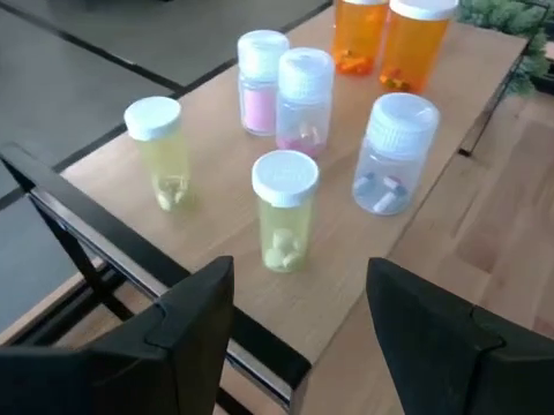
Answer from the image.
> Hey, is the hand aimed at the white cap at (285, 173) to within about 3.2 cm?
Yes.
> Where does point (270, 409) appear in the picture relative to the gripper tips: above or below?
Below.
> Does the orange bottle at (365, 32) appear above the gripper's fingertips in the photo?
Yes.
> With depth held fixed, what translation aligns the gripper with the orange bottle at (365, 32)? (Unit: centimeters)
Right by 6.0 cm, up by 8.7 cm.
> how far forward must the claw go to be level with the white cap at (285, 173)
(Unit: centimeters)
About 5.0 cm.
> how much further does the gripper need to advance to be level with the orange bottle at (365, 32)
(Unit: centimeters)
About 22.3 cm.
